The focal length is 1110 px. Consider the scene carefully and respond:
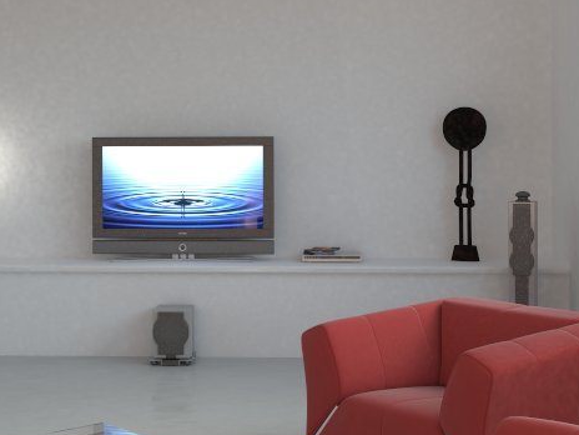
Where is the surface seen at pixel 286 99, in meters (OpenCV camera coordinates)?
(-0.02, -0.90, 8.39)

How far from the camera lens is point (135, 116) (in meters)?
8.43

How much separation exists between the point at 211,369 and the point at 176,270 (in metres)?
0.79

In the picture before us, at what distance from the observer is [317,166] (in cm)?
841

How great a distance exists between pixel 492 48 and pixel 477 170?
0.93 metres

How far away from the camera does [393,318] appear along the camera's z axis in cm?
521

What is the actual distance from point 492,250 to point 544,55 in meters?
1.51

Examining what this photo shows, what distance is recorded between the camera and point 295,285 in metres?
7.87

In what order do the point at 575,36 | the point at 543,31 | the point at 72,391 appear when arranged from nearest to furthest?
the point at 72,391
the point at 575,36
the point at 543,31

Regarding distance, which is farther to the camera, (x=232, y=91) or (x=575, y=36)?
(x=232, y=91)

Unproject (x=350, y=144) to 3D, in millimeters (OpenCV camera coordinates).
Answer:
(458, -555, 8391)

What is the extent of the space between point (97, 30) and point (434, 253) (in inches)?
121

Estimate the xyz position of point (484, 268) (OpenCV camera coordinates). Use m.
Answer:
(1.36, 0.35, 7.77)

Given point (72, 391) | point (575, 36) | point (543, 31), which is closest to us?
point (72, 391)

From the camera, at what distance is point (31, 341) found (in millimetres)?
7942

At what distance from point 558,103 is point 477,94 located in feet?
2.00

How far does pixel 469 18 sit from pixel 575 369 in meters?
4.33

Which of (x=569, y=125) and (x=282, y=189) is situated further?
(x=282, y=189)

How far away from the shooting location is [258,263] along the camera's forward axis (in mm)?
8045

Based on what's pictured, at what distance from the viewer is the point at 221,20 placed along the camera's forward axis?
8.37 m

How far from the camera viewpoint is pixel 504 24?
27.3ft

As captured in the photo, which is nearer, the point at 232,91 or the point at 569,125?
the point at 569,125

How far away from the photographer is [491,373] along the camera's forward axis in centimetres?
423
